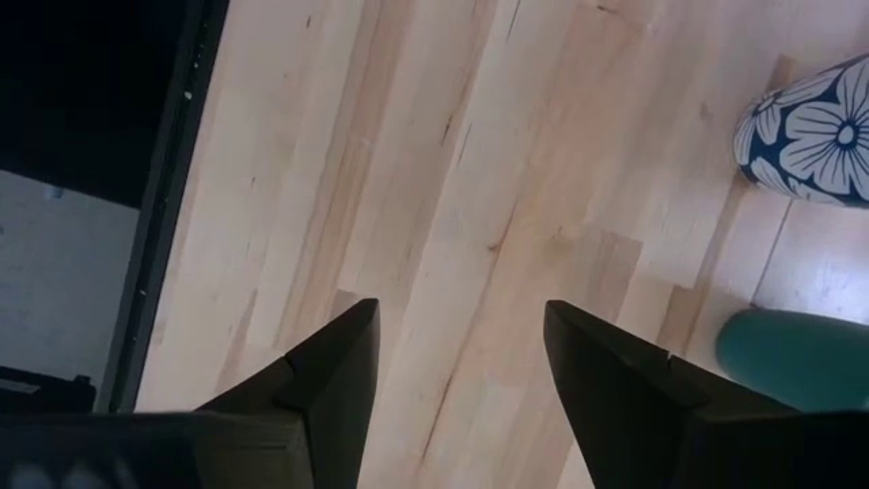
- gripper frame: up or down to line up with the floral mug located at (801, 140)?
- up
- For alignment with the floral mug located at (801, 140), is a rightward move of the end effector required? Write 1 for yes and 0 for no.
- 1
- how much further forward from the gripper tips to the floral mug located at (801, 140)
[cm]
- approx. 13.2 centimeters
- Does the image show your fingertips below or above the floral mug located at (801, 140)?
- below
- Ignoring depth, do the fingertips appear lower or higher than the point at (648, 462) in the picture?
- higher
